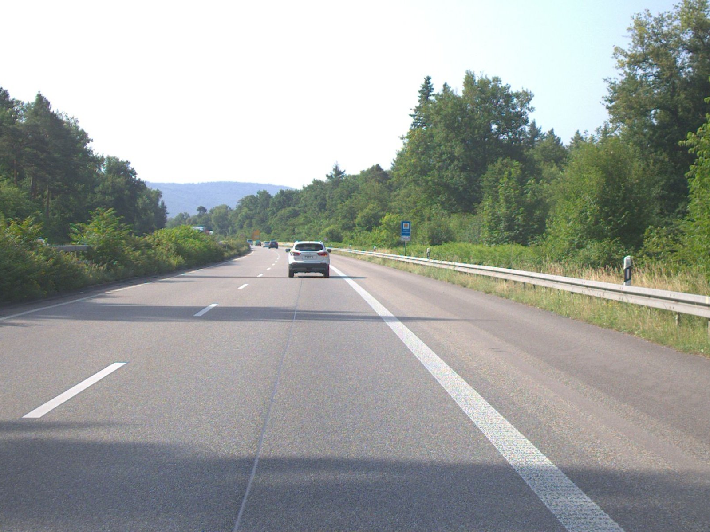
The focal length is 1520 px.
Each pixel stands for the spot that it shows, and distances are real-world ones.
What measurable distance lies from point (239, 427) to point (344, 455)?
1724 mm

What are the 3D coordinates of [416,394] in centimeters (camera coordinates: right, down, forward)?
(61, 125, 1491)

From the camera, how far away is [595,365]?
18.7 metres

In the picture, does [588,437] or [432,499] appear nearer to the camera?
[432,499]

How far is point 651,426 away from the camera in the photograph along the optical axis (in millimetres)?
12559

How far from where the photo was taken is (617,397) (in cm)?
1488

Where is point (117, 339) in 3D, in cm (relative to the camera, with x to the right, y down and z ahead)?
(-351, 108, 2245)

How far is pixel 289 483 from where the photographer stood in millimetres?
9521

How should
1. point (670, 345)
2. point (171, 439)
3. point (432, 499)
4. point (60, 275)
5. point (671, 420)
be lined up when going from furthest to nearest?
point (60, 275), point (670, 345), point (671, 420), point (171, 439), point (432, 499)

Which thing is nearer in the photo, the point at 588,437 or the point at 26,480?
the point at 26,480

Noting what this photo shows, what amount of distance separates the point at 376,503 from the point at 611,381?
829 cm

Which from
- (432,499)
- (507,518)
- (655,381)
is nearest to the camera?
(507,518)

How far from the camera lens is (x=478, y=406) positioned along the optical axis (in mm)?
13895

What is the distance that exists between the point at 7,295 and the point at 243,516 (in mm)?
25935

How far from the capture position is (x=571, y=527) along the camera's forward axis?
26.4 feet

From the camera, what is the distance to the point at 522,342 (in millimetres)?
22627

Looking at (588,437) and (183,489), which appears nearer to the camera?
(183,489)

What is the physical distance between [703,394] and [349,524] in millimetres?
7888

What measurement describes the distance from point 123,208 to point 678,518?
5192cm

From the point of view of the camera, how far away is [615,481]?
968 cm

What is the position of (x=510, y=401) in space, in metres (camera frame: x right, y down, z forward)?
(1.46, 1.27, 14.31)

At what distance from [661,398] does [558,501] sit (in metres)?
6.15

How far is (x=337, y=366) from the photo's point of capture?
18.0 meters
